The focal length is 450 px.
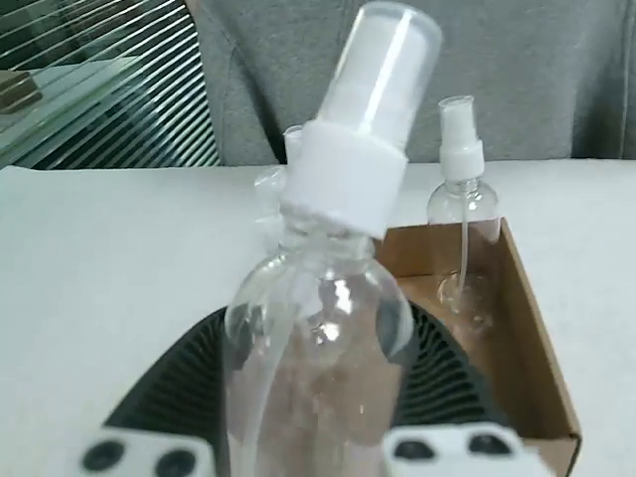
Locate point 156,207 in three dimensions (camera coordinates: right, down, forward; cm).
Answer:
(-20.7, -3.8, 54.3)

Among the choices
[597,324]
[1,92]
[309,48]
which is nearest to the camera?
[597,324]

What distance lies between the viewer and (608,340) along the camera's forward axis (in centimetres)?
27.9

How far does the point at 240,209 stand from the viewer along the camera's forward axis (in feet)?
1.633

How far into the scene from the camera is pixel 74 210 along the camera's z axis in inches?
22.99

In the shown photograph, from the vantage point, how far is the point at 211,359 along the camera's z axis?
4.02 inches

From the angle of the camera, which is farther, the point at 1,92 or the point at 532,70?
the point at 1,92

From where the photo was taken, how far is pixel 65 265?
48.6 cm

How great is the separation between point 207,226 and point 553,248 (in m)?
0.335

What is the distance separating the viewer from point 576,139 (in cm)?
40.8

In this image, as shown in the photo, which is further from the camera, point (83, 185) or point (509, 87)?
point (83, 185)

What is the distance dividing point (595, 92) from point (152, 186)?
50.5 cm

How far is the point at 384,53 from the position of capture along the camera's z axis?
0.091m

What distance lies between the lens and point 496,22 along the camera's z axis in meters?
0.339

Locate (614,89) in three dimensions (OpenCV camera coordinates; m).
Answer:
(0.235, -0.122, 0.367)

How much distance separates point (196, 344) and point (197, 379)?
0.039 ft

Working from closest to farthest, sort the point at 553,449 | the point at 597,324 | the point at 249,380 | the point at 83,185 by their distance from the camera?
the point at 249,380 < the point at 553,449 < the point at 597,324 < the point at 83,185

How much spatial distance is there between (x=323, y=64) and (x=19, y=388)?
1.243 feet

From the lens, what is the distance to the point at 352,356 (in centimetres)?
9.9

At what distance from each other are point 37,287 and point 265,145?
28.3cm

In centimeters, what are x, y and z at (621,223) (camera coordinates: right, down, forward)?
(22.9, -1.2, 35.1)

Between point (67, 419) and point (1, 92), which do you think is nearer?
point (67, 419)

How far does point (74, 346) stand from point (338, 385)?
365mm
